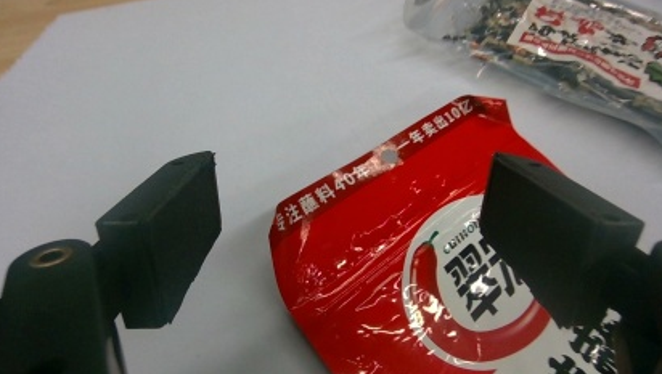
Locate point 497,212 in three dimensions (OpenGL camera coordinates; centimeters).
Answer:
(4.6, -0.7, -9.6)

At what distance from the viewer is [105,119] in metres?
0.180

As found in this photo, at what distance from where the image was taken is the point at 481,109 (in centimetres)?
18.6

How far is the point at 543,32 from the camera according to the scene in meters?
0.245

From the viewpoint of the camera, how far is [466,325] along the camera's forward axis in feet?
0.452

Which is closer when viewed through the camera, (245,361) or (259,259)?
(245,361)

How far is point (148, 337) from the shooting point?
0.125 m

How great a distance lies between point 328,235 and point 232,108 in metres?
0.100

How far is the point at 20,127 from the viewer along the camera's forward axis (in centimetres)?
17.1

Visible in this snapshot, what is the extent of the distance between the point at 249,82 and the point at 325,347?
154 mm

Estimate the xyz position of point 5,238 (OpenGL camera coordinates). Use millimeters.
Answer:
(-133, -21, -139)

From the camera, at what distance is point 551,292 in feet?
0.259

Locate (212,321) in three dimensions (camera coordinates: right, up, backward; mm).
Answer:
(-45, -51, -131)

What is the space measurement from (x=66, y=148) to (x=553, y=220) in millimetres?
201

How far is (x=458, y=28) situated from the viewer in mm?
239

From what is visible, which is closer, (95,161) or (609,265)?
(609,265)

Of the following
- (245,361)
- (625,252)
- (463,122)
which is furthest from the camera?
(463,122)

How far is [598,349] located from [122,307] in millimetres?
166

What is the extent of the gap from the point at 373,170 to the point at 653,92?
0.639 ft

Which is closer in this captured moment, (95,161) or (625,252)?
(625,252)

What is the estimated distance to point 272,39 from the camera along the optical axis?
9.22 inches

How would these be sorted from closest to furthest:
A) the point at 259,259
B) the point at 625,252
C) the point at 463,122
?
the point at 625,252 < the point at 259,259 < the point at 463,122

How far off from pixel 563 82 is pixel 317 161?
0.165 metres
